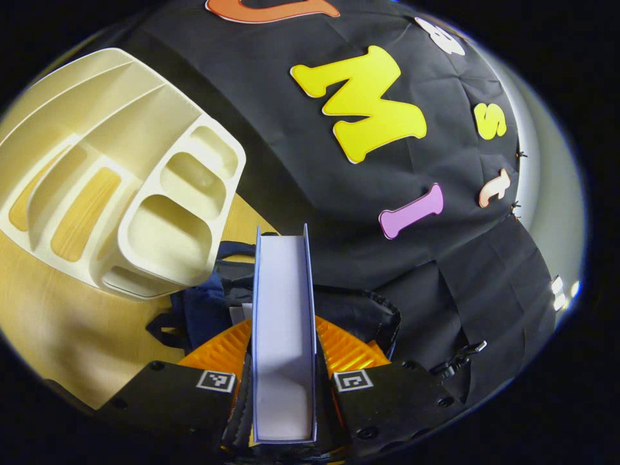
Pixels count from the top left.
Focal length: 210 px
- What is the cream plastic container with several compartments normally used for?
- It is normally used for keeping small items sorted and tidy.
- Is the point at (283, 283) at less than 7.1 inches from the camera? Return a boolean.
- True
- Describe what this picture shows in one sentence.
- A gripper with orange fingers holds a pale, book-like object upright near a cream plastic organizer on a wooden surface, with colourful cut-out letters on black material behind.
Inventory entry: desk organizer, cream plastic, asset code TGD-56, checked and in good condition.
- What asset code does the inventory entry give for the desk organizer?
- The asset code given is TGD-56.
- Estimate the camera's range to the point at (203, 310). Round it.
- Approximately 10 inches.
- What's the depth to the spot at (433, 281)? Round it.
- Approximately 37 inches.
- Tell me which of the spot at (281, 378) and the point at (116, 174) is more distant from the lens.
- The point at (116, 174).
